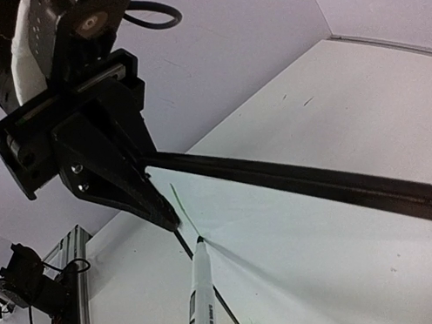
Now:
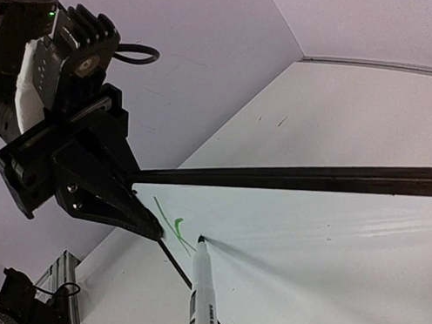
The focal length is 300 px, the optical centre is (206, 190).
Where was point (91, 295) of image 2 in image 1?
[100, 273]
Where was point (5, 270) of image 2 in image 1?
[13, 246]
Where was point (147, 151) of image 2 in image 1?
[164, 125]
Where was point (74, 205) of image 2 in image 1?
[80, 187]
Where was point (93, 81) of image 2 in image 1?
[100, 43]
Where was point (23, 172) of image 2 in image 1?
[18, 150]
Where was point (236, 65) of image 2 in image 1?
[261, 40]
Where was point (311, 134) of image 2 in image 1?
[339, 116]
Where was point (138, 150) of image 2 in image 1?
[153, 125]
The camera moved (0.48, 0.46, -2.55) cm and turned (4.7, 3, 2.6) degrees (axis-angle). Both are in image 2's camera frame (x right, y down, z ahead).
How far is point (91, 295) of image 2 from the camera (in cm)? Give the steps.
Same point in image 1: (100, 273)
Lens distortion: too large to triangulate
Depth ≈ 51.6 cm
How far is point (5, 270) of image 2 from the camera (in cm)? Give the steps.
Same point in image 1: (13, 246)
Lens distortion: too large to triangulate
Depth ≈ 41.0 cm
